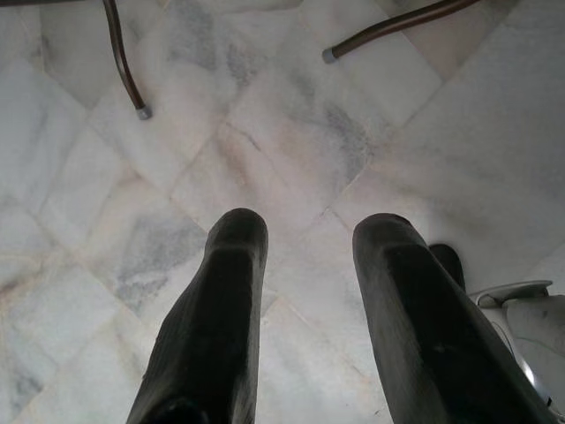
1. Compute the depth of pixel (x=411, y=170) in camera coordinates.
approximately 58.9 centimetres
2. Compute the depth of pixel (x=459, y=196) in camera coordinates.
approximately 57.2 centimetres
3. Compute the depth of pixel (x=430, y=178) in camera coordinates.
approximately 58.2 centimetres
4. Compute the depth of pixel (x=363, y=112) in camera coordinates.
approximately 60.7 centimetres
